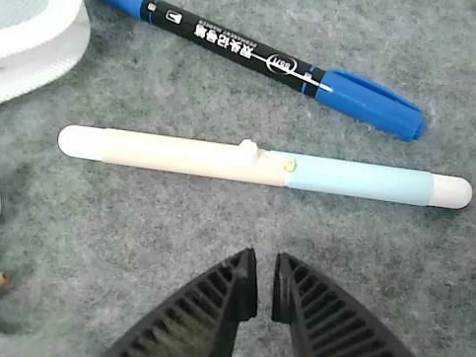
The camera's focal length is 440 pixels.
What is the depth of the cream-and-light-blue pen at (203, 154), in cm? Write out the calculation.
True size: about 14.4 cm
Endpoints: (59, 135), (471, 191)
Size in pixels = sqrt((471 - 59)^2 + (191 - 135)^2) = 416 px
Depth = focal length * true size / size in pixels = 440 * 14.4 / 416 = 15.2 cm
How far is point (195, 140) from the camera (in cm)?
15.6
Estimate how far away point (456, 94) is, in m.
0.173
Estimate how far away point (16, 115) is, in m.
0.163
